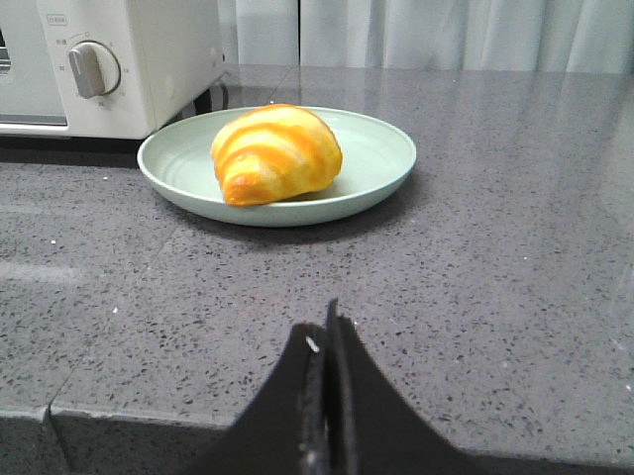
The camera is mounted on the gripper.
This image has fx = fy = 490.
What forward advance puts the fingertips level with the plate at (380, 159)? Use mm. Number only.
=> 274
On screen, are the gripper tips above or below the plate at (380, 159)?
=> below
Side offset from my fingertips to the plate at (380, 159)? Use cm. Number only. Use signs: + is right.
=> 4.7
